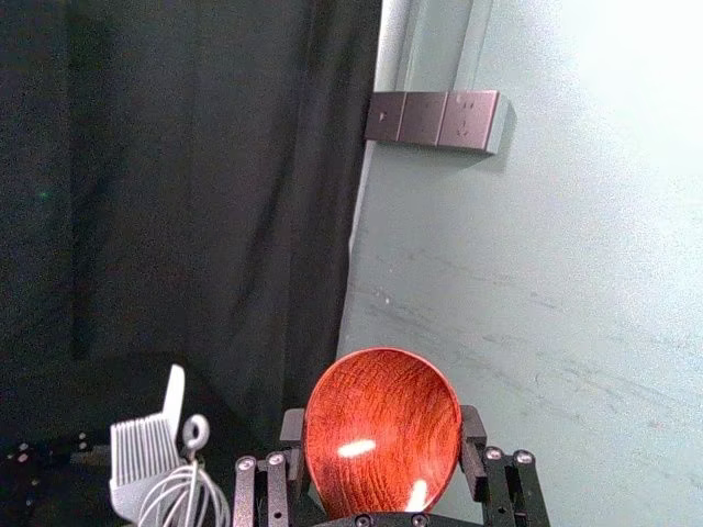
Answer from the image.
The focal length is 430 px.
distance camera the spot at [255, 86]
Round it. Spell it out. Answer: Thirty inches.
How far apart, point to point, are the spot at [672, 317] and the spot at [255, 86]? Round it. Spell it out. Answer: Twenty-nine inches.
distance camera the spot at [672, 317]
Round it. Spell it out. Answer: Twenty-one inches.
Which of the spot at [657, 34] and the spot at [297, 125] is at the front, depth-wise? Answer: The spot at [657, 34].
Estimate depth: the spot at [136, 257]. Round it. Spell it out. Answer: Thirty inches.
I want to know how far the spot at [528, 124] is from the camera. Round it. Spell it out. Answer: Twenty-six inches.
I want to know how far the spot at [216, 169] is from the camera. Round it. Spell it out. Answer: Thirty-one inches.
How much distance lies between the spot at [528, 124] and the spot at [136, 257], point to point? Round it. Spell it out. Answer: Twenty-seven inches.
